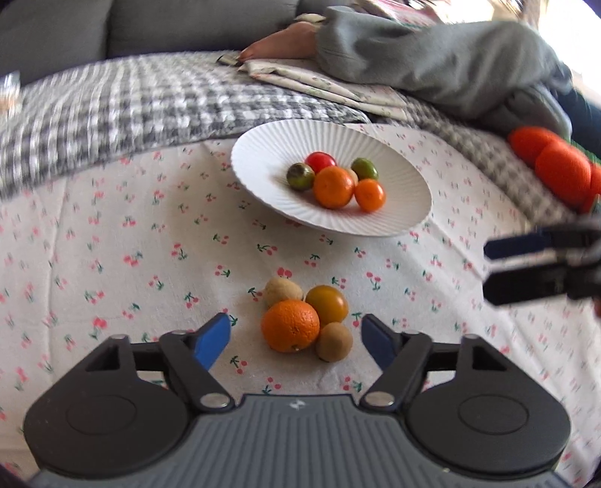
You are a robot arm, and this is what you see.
Input: Can you tell how far the spot at pixel (x=514, y=333) is from the camera? Roughly is fine.
Output: 22 cm
Input: Tell me the distance from the camera to the spot at pixel (x=85, y=310). Roughly is fine.
Output: 17 cm
Input: Looking at this photo, what's the depth of the spot at pixel (x=525, y=208)? Roughly is fine.
Output: 35 cm
Input: Estimate the camera's range to the spot at pixel (x=308, y=133). Roughly is fine.
Output: 34 cm
Input: Which one is deeper in the image, the spot at pixel (x=432, y=165) or the spot at pixel (x=224, y=247)?
Output: the spot at pixel (x=432, y=165)
Input: How far from the camera would you say the spot at pixel (x=238, y=85) is? Roughly is fine.
Output: 38 cm
Input: How far from the spot at pixel (x=85, y=310) is the spot at pixel (x=238, y=85)? Roughly is fine.
Output: 38 cm
